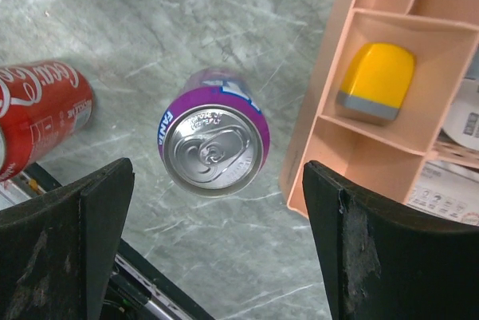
[request] Distance, please: fingertips to the red can at (26, 108). Answer in inches. A rough figure will do.
[reply] 5
[request] Is the purple can at (213, 134) less than 2 inches from where the fingers end? (yes/no)
[reply] yes
